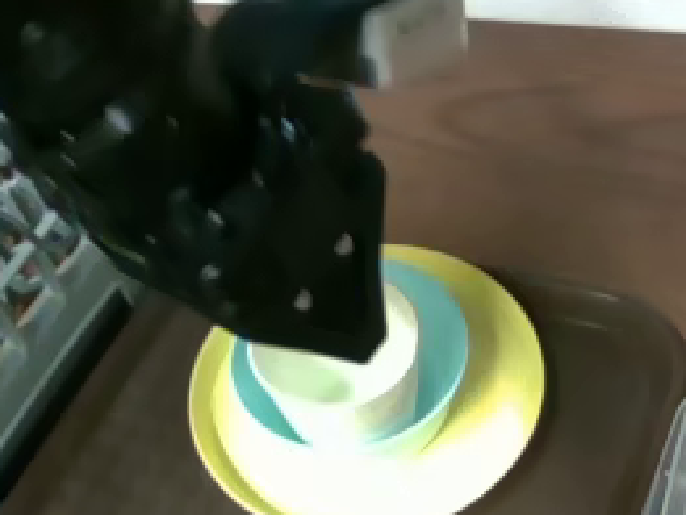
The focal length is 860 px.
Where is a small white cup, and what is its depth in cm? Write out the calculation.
Position in the image: (348, 403)
Opposite edges: (279, 409), (415, 346)
Size in pixels = √((415 − 279)² + (409 − 346)²) = 150 px
Actual size ≈ 6.4 cm
Depth = focal length × actual size / size in pixels = 860 × 6.4 / 150 = 36.7 cm
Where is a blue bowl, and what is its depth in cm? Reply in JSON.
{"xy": [442, 356], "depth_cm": 40.4}
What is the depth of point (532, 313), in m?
0.461
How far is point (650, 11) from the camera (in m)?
0.561
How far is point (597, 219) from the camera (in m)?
0.491
